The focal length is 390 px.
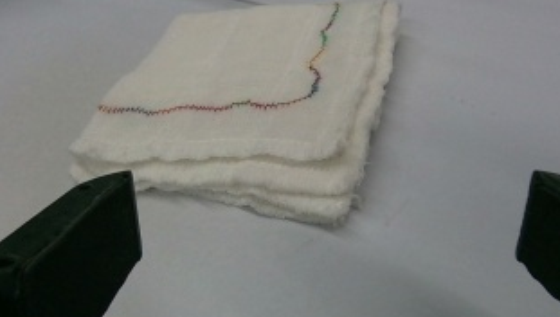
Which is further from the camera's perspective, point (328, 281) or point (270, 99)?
point (270, 99)

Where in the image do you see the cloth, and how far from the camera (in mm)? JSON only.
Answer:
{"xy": [247, 107], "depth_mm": 191}

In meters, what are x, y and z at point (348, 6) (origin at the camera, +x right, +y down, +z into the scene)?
(0.041, -0.091, 0.232)

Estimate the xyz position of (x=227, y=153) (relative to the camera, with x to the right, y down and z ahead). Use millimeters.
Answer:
(-23, -2, 176)

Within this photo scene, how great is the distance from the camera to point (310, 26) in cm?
22.8

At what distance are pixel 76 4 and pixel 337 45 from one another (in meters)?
0.268

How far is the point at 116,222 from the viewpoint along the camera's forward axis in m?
0.083

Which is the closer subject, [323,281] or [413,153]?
[323,281]

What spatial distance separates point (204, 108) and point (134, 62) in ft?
0.343

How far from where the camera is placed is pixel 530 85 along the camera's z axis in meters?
0.181

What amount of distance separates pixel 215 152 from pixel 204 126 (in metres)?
0.017

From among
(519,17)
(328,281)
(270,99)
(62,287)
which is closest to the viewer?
(62,287)

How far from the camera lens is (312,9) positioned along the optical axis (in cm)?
23.8

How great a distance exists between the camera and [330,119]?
175 millimetres

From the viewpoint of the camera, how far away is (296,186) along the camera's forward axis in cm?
16.3

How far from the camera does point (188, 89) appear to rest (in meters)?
0.209

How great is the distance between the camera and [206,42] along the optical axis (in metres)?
0.236

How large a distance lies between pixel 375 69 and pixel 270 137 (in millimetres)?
69
